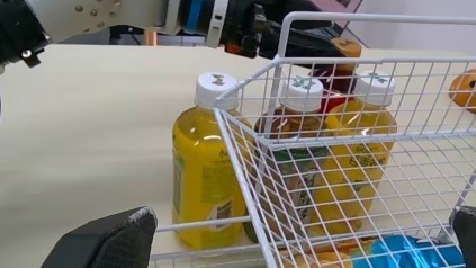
To bring the yellow bottle at (207, 191) toward the ribbed white cap at (375, 87), should the gripper drag it rightward in the image?
A. yes
B. no
Answer: A.
In a selfie-style mirrored version of this photo, is the ribbed white cap at (375, 87) on the left side?
A. no
B. yes
Answer: B.
Once the picture is rotated 180 degrees, which would have the smaller top-origin y pixel value, the yellow bottle at (207, 191) or the ribbed white cap at (375, 87)?
A. the yellow bottle
B. the ribbed white cap
Answer: A.
